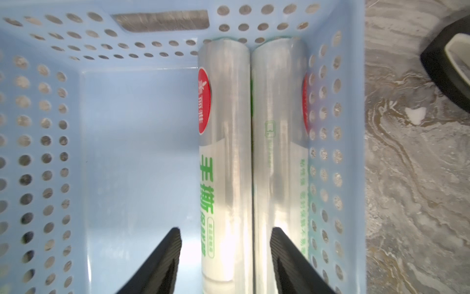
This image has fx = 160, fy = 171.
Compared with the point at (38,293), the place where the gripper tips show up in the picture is higher.
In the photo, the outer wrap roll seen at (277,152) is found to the right of the gripper.
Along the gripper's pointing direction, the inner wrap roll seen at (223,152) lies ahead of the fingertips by 2.2 inches.
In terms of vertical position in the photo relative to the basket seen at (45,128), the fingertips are further down.
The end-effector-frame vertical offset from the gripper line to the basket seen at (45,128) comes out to 1.3 inches up.
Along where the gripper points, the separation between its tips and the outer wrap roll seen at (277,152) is 2.2 inches.
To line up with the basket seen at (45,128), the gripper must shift left.
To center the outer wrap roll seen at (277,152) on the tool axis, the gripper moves 1.5 inches right and 0.9 inches up.
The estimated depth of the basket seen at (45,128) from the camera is 5.9 inches.
